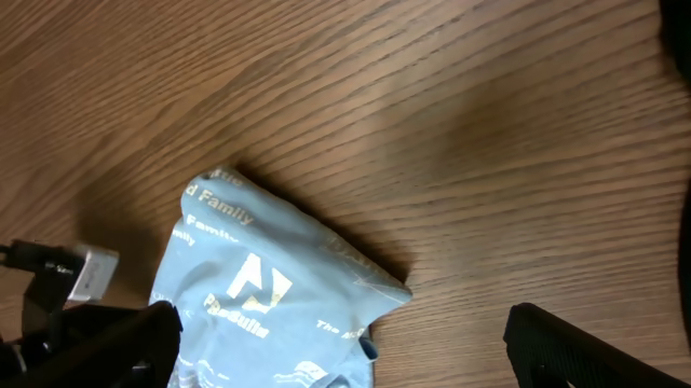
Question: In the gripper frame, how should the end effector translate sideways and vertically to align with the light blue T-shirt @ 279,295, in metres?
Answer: Go 0.046 metres to the left and 0.099 metres down.

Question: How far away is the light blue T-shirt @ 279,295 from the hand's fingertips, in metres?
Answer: That's about 0.165 metres.

